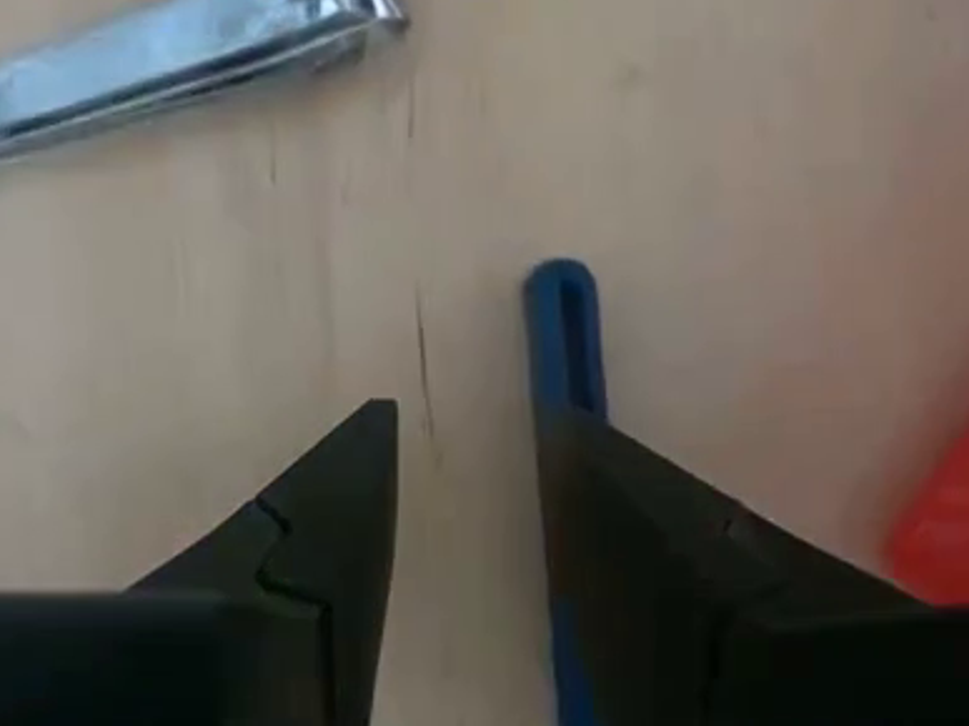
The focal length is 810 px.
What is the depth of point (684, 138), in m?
0.133
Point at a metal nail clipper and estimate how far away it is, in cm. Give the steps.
Pixel: (166, 51)
Endpoints: (143, 11), (177, 105)
Apparent size = √((177 − 143)² + (105 − 11)²) = 100 px
True size ≈ 1.5 cm
Distance = focal length × true size / apparent size = 810 × 1.5 / 100 = 12.2 cm
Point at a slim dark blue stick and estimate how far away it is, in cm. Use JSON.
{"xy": [564, 326], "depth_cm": 12.6}
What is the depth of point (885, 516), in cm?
12.4
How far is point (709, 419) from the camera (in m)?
0.127
